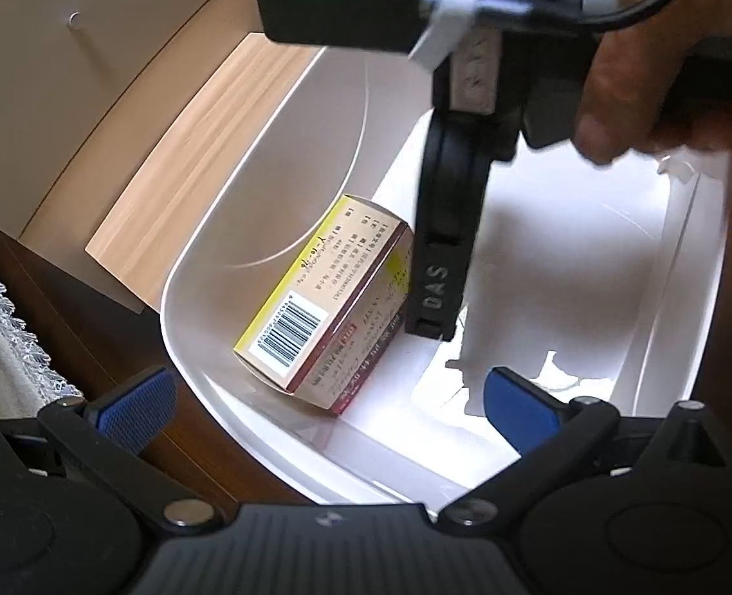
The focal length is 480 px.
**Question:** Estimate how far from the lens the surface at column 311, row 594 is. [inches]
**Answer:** Around 2.0 inches.

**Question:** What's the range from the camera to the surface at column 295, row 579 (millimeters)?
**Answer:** Maybe 52 millimeters.

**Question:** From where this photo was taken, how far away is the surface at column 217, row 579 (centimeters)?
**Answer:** It's roughly 5.0 centimeters from the lens.

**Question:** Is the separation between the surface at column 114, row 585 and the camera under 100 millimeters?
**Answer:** yes

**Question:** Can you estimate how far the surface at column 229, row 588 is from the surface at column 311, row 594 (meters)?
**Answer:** About 0.010 meters apart.

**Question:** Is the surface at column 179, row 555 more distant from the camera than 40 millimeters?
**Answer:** yes

